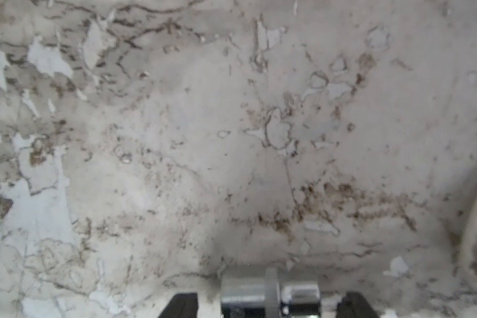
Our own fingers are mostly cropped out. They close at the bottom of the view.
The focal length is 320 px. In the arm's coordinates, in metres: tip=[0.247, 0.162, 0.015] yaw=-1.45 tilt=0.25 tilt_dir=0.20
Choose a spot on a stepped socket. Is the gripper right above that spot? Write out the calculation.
Stepped socket: pixel (267, 307)
Where the gripper would land: (259, 316)
Offset right in the image ≈ 0.001 m
Offset up in the image ≈ 0.004 m
Image right, in the arm's axes = (cos(yaw), sin(yaw)) = (cos(-1.45), sin(-1.45)) = (0.121, -0.993)
Image up, in the arm's axes = (-sin(yaw), cos(yaw)) = (0.993, 0.121)
Move = offset right · image right + offset up · image up = 0.001 · (0.121, -0.993) + 0.004 · (0.993, 0.121) = (0.004, -0.001) m
Target = tip + move = (0.247, 0.162) + (0.004, -0.001) = (0.251, 0.161) m
Distance to move = √(0.004² + (-0.001)²) = 0.004 m
Lined up (within 0.02 m)? 0.004 < 0.02, so yes
